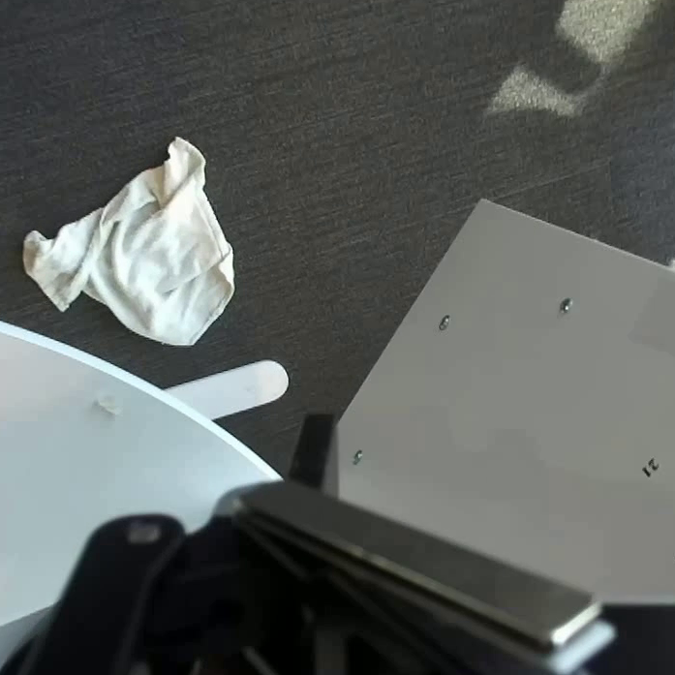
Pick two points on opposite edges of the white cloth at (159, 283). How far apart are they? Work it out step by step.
True span ≈ 27.0 cm
Endpoints: (107, 203), (196, 340)
Apparent span = √((196 − 107)² + (340 − 203)²) = 163 px
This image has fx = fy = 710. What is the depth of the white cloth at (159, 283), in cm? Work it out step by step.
Depth = focal length × true span / apparent span = 710 × 27.0 / 163 = 117.6 cm
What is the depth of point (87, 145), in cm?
113.2
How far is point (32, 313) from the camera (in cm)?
119.8
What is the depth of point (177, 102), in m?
1.145
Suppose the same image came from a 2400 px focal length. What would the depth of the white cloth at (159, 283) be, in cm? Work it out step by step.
Depth = focal length × true span / apparent span = 2400 × 27.0 / 163 = 397.5 cm
